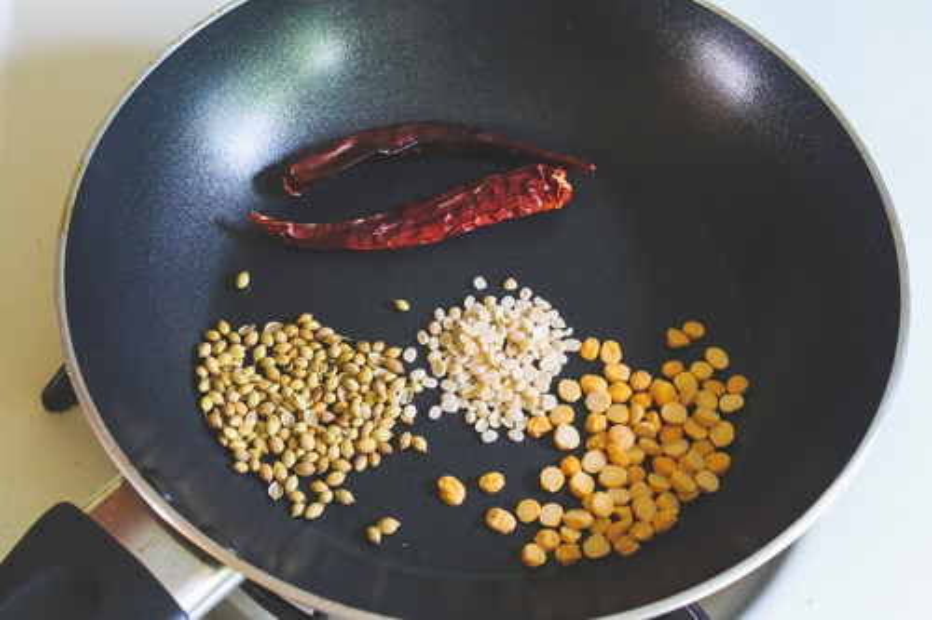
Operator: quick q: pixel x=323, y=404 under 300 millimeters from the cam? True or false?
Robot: False
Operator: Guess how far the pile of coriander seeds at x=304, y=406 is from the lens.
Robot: About 402 millimeters from the camera.
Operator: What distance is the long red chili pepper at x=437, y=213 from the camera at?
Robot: Approximately 433 millimeters.
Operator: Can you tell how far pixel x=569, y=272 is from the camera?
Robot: About 433 millimeters from the camera.
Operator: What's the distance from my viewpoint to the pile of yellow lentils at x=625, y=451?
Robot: Somewhere near 401 millimeters.
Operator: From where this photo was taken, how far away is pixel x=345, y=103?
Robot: It's 452 millimeters away.
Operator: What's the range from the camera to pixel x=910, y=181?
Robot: 445 millimeters.
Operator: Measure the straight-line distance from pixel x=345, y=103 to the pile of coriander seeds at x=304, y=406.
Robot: I'd say 97 millimeters.
